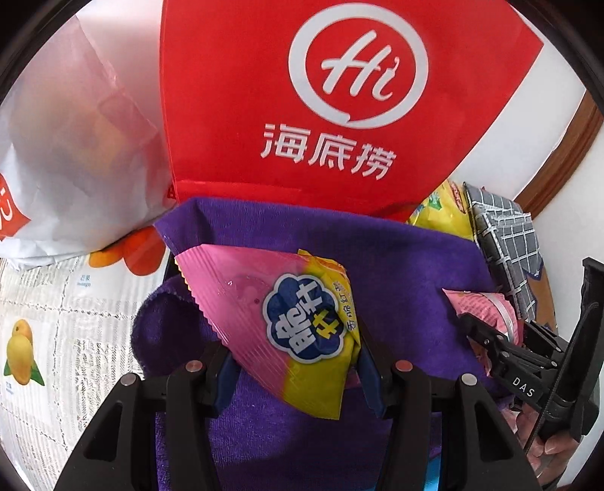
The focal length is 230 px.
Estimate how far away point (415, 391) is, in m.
0.058
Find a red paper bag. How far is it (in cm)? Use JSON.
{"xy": [353, 108], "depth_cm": 11.5}
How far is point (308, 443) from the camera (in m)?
0.122
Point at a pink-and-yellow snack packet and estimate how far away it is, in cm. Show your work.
Position in the image: (282, 311)
Edge pixels: (246, 371), (283, 252)
Size in pixels = sqrt((283 - 246)^2 + (371 - 252)^2) = 125 px
Real size: about 5.3 cm
Distance from the camera = focal length * real size / size in pixels = 230 * 5.3 / 125 = 9.8 cm
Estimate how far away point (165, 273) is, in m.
0.129
